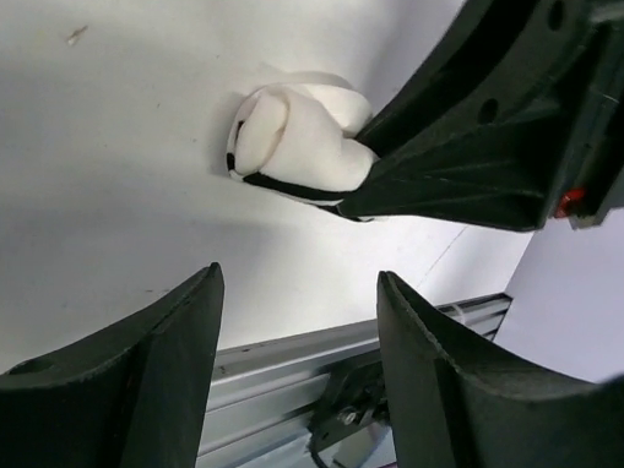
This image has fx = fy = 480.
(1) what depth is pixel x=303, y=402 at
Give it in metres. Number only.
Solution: 0.301
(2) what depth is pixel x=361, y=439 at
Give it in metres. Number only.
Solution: 0.400
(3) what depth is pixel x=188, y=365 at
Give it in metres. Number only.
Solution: 0.112
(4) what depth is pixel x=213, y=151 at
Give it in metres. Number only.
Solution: 0.166
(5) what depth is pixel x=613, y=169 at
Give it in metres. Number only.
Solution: 0.148
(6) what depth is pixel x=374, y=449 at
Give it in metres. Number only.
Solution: 0.423
